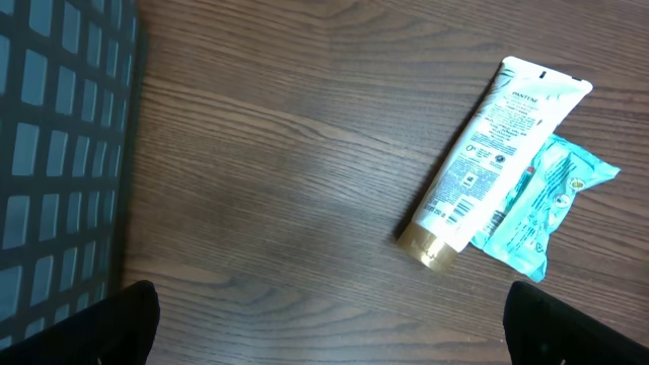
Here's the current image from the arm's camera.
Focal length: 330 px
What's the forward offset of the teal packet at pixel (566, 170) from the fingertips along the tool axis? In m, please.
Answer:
0.187 m from the fingertips.
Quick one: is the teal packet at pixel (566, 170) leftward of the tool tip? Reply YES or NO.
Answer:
NO
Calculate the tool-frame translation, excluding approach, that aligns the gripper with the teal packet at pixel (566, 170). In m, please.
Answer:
To center the teal packet at pixel (566, 170) on the tool axis, the gripper moves 0.208 m to the right and 0.041 m down.
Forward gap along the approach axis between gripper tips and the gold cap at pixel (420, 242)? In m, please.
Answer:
0.156 m in the pointing direction.
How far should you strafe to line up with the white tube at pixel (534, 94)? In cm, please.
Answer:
For the white tube at pixel (534, 94): 18.5 cm to the right.
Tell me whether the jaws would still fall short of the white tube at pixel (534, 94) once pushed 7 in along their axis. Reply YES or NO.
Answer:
YES
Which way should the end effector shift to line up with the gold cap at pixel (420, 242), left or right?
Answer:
Right, that's it.
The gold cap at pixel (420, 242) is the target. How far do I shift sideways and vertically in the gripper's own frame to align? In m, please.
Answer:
Aligning the claw with the gold cap at pixel (420, 242) in the gripper's frame takes 0.080 m to the right and 0.094 m down.
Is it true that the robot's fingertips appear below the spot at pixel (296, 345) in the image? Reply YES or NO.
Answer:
NO.
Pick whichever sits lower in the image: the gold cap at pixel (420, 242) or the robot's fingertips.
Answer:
The robot's fingertips are lower in the image.
